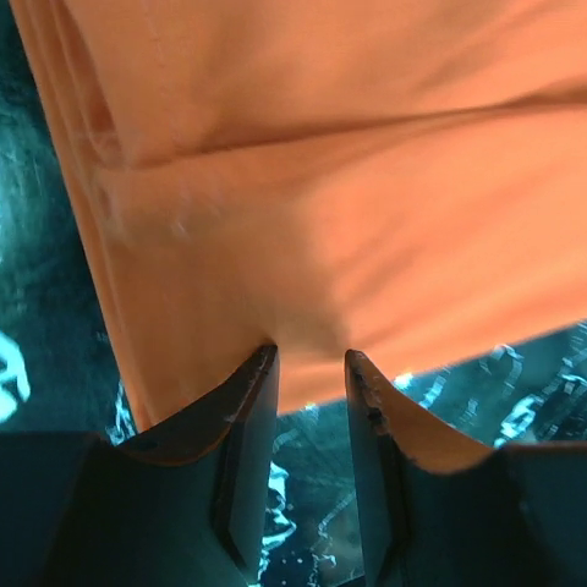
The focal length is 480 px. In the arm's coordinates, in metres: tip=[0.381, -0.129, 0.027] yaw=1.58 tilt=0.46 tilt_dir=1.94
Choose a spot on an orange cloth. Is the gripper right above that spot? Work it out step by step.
Orange cloth: at (422, 184)
Going straight down, the gripper lands at: (308, 355)
Error right in the picture ≈ 0.035 m
Error up in the picture ≈ 0.052 m
Picture right, in the arm's axes = (cos(yaw), sin(yaw)) = (cos(1.58), sin(1.58)) = (-0.009, 1.000)
Picture up, in the arm's axes = (-sin(yaw), cos(yaw)) = (-1.000, -0.009)
Move = error right × picture right + error up × picture up = 0.035 × (-0.009, 1.000) + 0.052 × (-1.000, -0.009) = (-0.052, 0.035) m
New position = tip + move = (0.381, -0.129) + (-0.052, 0.035) = (0.329, -0.094) m
Length of the move = √((-0.052)² + 0.035²) = 0.063 m
Lined up (within 0.02 m)? 0.063 ≥ 0.02, so no
